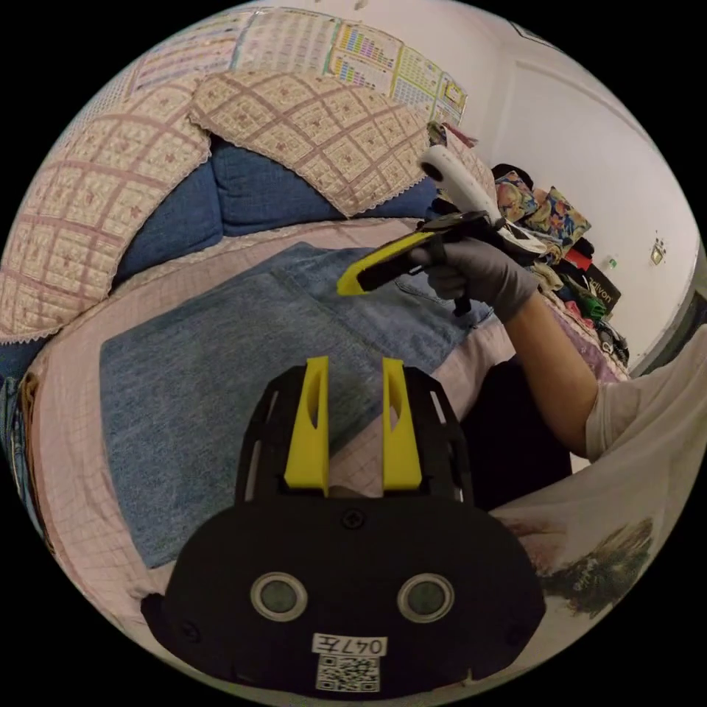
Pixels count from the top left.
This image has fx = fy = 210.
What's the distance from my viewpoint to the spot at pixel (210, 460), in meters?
Roughly 0.223 m
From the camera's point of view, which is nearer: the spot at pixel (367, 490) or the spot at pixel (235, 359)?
The spot at pixel (367, 490)
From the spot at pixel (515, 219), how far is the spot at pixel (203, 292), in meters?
Roughly 3.121 m
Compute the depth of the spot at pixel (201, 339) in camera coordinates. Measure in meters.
Roughly 0.326 m
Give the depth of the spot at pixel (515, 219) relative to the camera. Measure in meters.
Roughly 1.747 m
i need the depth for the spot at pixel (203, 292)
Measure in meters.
Roughly 0.412 m
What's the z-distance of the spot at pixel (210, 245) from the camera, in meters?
Roughly 0.588 m
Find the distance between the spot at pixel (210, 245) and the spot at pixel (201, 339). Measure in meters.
Roughly 0.528 m
